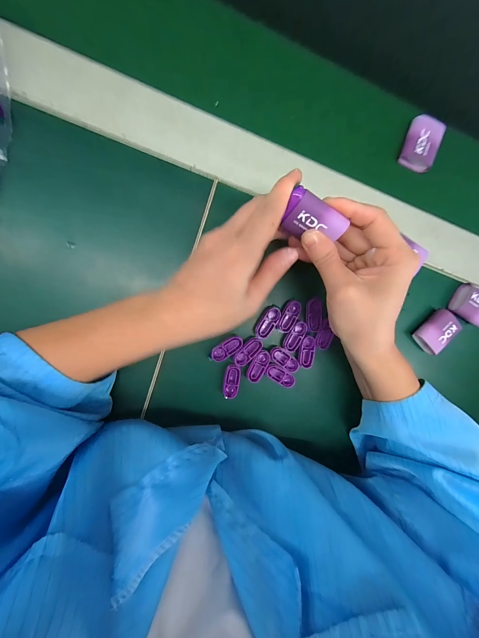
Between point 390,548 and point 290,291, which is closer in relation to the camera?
point 390,548

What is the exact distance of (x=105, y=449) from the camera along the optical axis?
190mm

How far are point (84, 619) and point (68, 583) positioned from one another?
19 millimetres

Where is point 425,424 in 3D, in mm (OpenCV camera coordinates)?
(159, 91, 213)

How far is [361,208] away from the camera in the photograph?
0.179 metres

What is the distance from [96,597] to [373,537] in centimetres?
18.4

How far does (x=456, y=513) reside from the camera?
0.192m

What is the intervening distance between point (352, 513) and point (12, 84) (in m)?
0.437

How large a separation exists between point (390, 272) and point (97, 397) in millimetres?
257

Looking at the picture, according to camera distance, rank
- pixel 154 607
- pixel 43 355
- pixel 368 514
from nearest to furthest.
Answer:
pixel 154 607 → pixel 43 355 → pixel 368 514

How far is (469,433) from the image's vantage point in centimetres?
22.4

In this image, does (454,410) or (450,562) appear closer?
(450,562)

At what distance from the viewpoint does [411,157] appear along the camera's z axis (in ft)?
0.843

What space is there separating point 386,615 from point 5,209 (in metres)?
0.397

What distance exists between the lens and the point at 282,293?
27.4 cm

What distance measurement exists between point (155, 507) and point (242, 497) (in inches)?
2.63

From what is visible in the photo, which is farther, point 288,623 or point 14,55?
point 14,55

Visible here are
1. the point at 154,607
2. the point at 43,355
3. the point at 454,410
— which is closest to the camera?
the point at 154,607

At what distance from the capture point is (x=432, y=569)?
0.545 feet

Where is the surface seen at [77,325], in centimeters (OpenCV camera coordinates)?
(-12.0, 0.5, 18.4)

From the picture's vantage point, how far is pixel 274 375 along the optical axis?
258 millimetres

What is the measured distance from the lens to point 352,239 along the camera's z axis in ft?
0.648

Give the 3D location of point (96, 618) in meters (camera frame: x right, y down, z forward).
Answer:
(-0.070, 0.147, 0.122)
